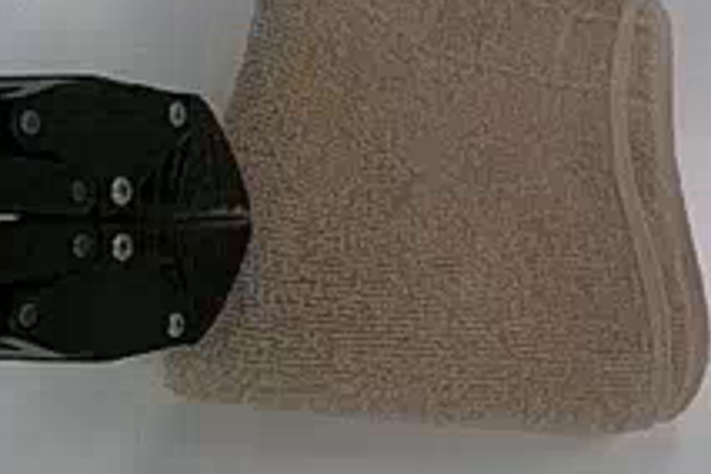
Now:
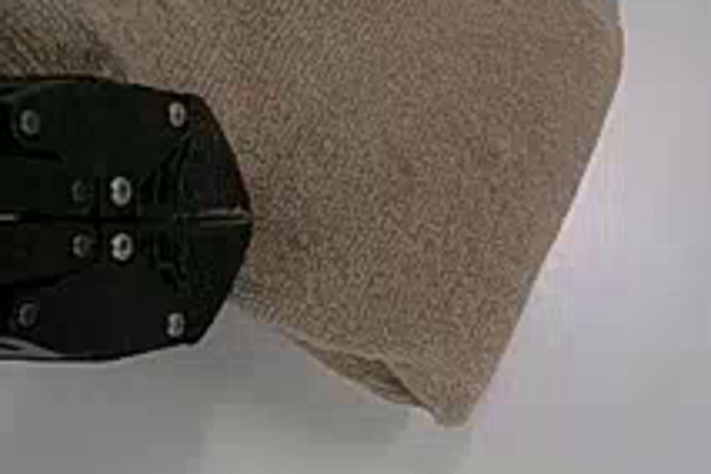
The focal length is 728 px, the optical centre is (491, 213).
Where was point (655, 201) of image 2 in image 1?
out of view
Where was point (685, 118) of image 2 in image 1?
out of view
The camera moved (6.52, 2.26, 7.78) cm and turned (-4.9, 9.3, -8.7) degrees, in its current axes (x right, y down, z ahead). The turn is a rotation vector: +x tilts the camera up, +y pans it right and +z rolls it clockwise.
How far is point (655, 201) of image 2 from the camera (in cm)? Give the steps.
In image 1: out of view, so can't triangulate
Depth ≈ 33.8 cm
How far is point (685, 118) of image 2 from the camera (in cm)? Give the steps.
In image 1: out of view, so can't triangulate
Depth ≈ 36.3 cm
